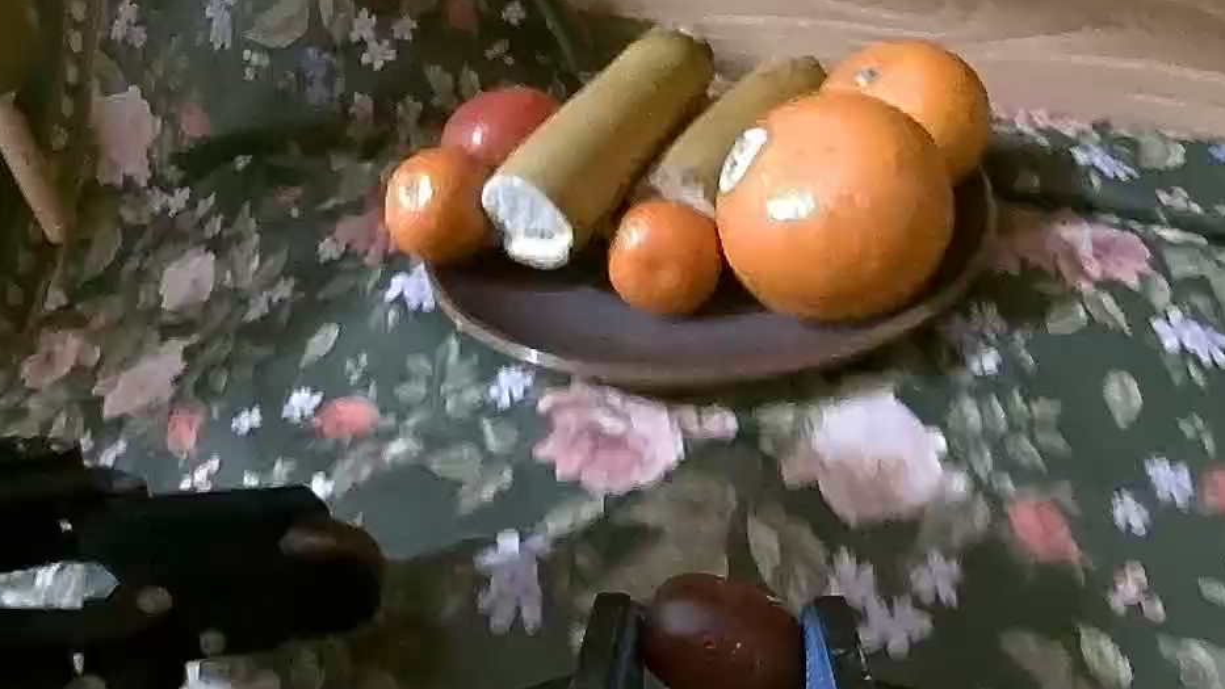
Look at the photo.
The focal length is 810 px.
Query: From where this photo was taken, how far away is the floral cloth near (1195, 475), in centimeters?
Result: About 18.8 cm.
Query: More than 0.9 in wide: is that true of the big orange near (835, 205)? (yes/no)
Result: Yes.
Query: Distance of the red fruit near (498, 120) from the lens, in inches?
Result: 9.8 in from the camera.
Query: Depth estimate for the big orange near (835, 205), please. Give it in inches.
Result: The depth is 7.7 in.
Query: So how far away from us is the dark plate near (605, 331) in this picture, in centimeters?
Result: Somewhere near 23.6 cm.
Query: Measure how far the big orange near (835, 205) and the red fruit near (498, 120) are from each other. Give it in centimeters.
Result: I'd say 12.4 cm.
